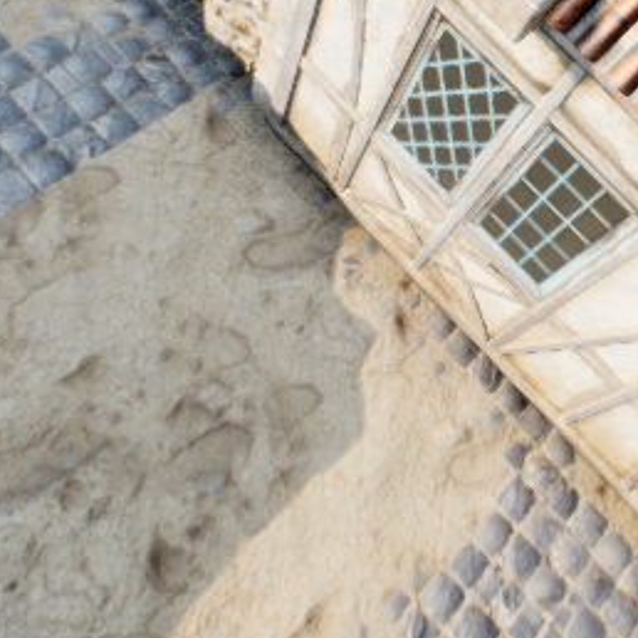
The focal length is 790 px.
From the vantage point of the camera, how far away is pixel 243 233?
18.9ft

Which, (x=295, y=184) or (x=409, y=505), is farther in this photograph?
(x=295, y=184)

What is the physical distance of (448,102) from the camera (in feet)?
13.6

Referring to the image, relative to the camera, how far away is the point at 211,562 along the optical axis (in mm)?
5230

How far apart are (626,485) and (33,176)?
449 cm

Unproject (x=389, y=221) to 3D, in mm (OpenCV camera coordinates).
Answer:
(506, -702, 5632)

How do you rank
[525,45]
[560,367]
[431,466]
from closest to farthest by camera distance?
[525,45] → [560,367] → [431,466]

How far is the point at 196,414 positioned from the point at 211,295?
0.75 meters

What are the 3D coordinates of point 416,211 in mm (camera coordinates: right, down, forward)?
(650, -719, 5236)

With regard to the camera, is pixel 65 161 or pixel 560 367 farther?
pixel 65 161

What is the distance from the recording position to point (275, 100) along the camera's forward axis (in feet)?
18.4

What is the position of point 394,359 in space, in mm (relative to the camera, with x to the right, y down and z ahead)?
(551, 251, 5699)

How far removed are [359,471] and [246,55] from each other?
10.0 ft

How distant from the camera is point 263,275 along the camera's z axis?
5.71 metres

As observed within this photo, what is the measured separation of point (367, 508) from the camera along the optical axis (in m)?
5.43

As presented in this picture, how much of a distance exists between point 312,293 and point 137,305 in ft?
3.62

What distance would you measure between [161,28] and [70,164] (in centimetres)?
127

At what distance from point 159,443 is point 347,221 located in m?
1.87

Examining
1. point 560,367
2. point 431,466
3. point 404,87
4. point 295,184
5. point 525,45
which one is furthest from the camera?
point 295,184

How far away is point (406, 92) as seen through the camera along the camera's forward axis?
438cm

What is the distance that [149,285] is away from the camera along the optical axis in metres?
5.58

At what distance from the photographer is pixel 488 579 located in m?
5.43

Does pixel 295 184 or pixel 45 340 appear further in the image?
pixel 295 184
